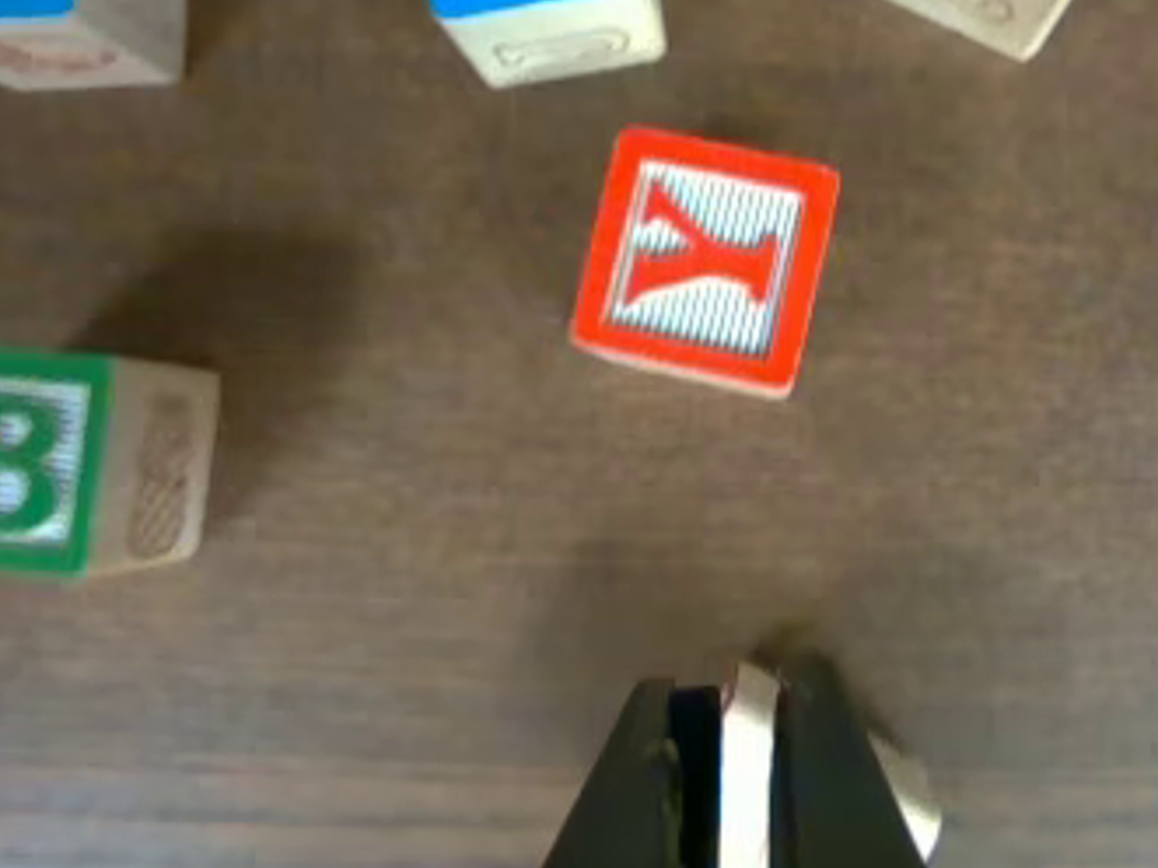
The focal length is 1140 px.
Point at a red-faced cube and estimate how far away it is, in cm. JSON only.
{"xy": [697, 285], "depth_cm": 15.0}
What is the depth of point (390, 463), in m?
0.181
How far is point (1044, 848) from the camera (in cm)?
16.8
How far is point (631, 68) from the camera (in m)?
0.185
